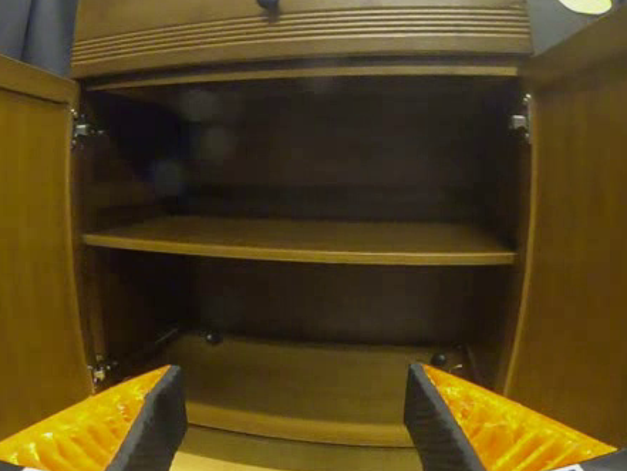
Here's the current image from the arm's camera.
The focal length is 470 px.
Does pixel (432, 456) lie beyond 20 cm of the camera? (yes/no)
no

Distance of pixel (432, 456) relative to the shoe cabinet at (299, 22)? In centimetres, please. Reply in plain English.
The segment joining the shoe cabinet at (299, 22) and pixel (432, 456) has a length of 46 cm.

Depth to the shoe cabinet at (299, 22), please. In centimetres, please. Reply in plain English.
From the viewpoint of this photo, the shoe cabinet at (299, 22) is 44 cm away.

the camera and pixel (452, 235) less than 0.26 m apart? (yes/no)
no

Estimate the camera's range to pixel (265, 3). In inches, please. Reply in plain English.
The distance from the camera to pixel (265, 3) is 17 in.

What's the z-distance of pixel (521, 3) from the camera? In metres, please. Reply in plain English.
From where the picture was taken, pixel (521, 3) is about 0.39 m away.

